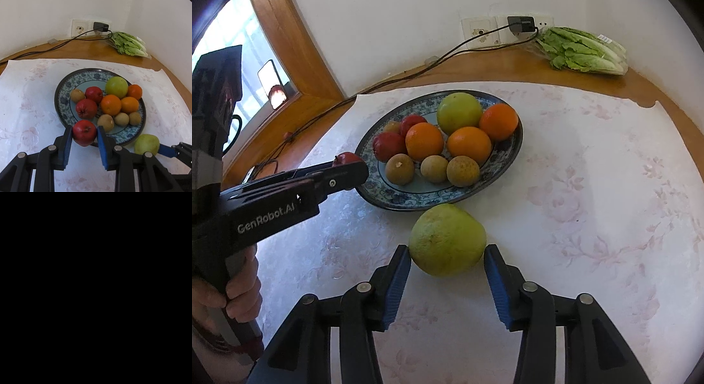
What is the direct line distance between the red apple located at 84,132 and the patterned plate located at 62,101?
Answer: Best guess: 3.3 inches.
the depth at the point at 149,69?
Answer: 14.8 inches from the camera.
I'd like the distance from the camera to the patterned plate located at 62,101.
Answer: Depth: 6.6 inches.
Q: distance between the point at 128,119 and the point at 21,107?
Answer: Close to 7.4 inches.
